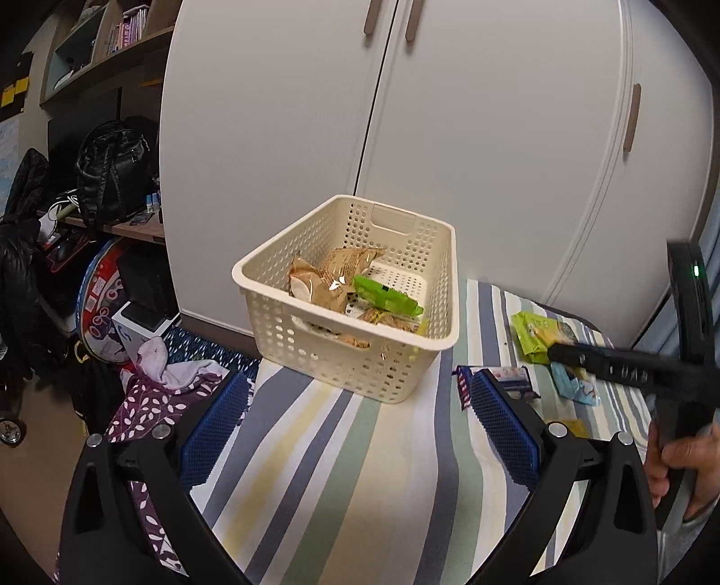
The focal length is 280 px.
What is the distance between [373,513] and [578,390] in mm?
327

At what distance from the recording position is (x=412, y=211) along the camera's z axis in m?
0.452

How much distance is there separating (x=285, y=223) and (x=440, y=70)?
1.269ft

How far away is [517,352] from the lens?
360 millimetres

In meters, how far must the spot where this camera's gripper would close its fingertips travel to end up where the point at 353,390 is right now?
0.141

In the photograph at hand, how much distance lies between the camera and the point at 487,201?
0.417 meters

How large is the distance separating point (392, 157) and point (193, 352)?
0.707 m

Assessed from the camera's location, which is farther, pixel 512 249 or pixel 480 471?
pixel 512 249

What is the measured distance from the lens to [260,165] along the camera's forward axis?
438mm

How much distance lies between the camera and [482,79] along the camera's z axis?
0.301 m

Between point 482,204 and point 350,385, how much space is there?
14.38 inches

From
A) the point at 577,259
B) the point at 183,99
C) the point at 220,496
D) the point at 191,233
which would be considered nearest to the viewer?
the point at 220,496

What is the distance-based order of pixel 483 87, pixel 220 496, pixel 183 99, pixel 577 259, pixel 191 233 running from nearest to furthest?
pixel 220 496 < pixel 483 87 < pixel 183 99 < pixel 577 259 < pixel 191 233

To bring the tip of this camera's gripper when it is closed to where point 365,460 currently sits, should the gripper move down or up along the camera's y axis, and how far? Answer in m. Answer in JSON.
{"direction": "down", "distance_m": 0.083}

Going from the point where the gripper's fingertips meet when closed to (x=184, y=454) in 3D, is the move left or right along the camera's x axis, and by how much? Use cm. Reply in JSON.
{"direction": "left", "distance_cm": 4.8}

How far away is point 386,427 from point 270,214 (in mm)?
426

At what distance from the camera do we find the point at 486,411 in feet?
0.301

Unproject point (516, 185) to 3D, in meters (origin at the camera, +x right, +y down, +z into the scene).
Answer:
(0.270, -0.188, 0.389)

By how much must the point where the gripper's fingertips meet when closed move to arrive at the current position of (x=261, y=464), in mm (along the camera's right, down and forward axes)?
(-64, 78, 23)

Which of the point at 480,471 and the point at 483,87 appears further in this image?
the point at 483,87

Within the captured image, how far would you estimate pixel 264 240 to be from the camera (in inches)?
20.63

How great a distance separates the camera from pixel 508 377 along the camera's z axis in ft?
0.944

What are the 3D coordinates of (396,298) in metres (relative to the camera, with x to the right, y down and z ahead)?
(0.045, 0.003, 0.314)

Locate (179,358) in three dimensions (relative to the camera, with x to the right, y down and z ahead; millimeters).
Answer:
(-501, 178, 656)

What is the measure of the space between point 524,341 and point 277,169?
1.600 ft

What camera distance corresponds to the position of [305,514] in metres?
0.130

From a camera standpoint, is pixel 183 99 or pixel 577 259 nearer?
pixel 183 99
